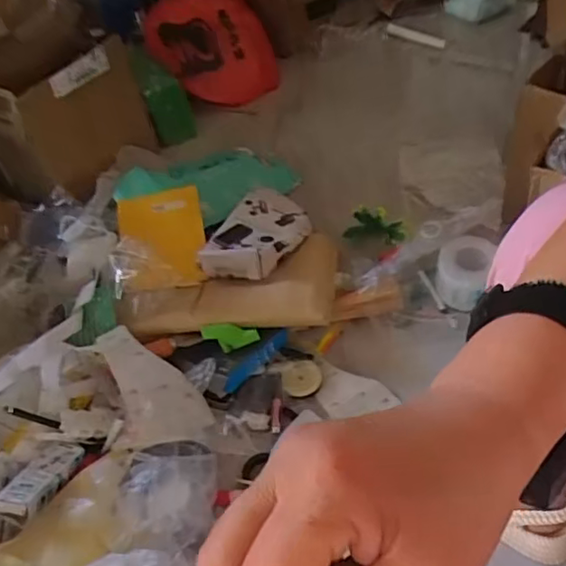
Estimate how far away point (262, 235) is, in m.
0.951
